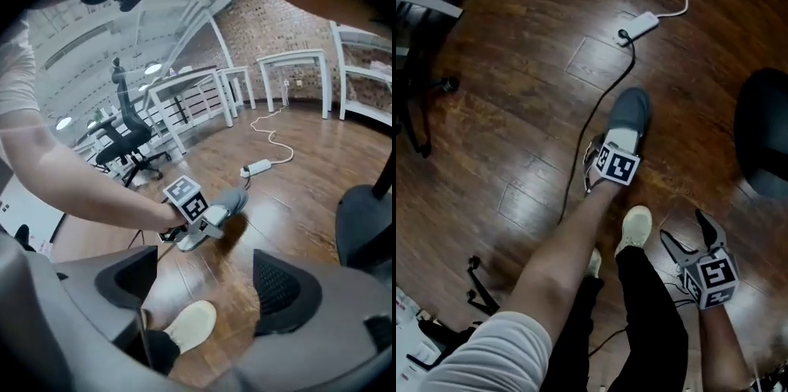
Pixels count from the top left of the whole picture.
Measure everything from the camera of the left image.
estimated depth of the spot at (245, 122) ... 56 in
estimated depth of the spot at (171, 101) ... 81 in
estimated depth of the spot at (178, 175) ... 43 in
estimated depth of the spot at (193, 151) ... 54 in
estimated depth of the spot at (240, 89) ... 89 in
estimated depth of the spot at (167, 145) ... 84 in
